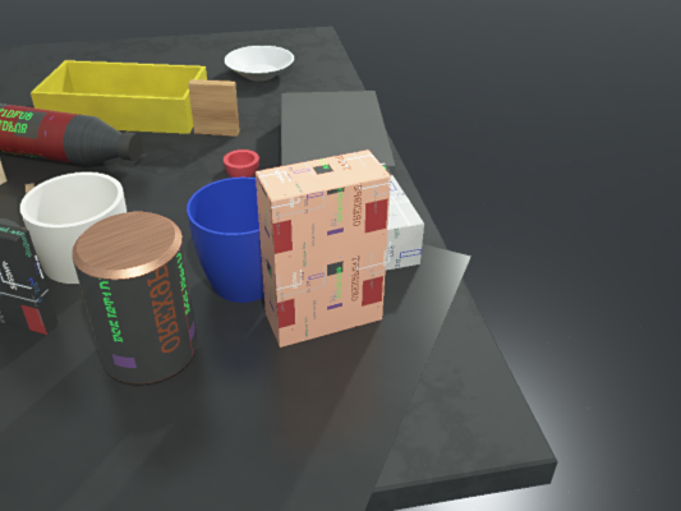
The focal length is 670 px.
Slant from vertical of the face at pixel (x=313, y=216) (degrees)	0
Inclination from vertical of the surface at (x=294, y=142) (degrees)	90
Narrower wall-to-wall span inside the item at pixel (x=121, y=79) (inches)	3.6
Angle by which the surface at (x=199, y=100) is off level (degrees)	90
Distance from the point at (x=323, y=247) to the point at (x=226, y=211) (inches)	5.5
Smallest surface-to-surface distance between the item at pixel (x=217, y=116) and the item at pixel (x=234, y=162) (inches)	2.4
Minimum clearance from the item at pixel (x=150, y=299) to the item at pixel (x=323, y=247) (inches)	2.3
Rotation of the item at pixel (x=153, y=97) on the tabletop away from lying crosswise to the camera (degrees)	5
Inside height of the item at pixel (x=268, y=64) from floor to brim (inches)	0.8
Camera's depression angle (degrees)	39
